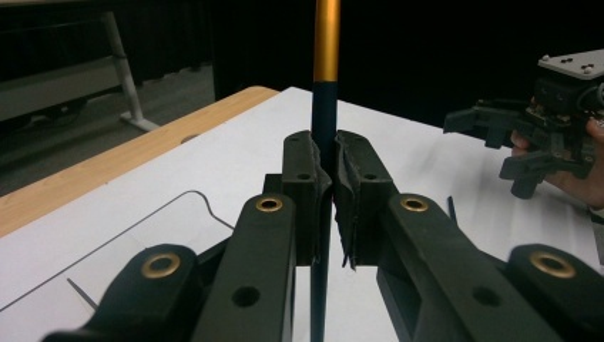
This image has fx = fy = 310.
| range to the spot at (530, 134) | 0.33 metres. |
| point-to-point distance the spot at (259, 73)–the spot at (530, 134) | 1.21 metres. |
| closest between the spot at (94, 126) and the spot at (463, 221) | The spot at (463, 221). |
